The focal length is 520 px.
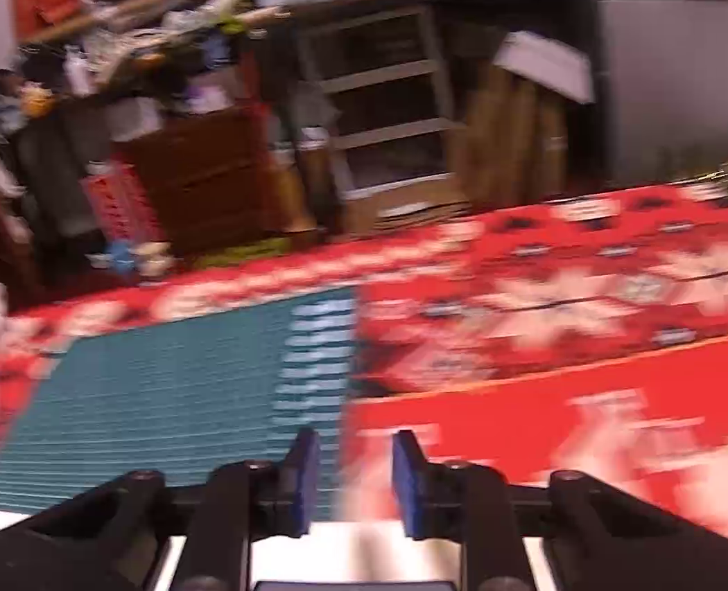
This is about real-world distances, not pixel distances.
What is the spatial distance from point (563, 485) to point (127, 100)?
1.892m

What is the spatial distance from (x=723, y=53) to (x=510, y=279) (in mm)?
1441

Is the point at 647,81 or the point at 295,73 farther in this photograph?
the point at 295,73

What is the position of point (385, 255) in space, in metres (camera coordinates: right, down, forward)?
(0.017, -0.033, 0.421)

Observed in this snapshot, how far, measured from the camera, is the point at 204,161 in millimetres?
1633

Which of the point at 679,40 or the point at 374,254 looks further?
the point at 679,40

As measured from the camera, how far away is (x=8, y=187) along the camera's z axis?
63.20 inches

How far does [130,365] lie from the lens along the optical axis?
0.370 m

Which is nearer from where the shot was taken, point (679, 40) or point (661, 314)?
point (661, 314)

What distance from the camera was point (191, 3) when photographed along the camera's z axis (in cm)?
152.2

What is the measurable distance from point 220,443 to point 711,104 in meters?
1.625

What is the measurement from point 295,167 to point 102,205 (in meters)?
0.908

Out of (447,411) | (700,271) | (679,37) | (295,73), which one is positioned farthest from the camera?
(295,73)

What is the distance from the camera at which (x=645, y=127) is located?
1301 millimetres

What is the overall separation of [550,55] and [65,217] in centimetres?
216.1

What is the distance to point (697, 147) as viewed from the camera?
51.46 inches

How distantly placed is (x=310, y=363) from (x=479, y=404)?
11.4 centimetres

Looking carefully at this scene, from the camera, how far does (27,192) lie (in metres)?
1.775

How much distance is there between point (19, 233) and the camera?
1.700m

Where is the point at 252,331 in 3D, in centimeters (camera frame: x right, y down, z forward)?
(-8.1, 2.6, 37.0)

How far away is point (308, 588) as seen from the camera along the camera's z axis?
0.055 m

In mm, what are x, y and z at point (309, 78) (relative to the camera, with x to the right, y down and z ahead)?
(-184, -748, 1662)

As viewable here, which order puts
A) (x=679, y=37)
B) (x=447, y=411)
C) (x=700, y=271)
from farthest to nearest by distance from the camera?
(x=679, y=37)
(x=700, y=271)
(x=447, y=411)
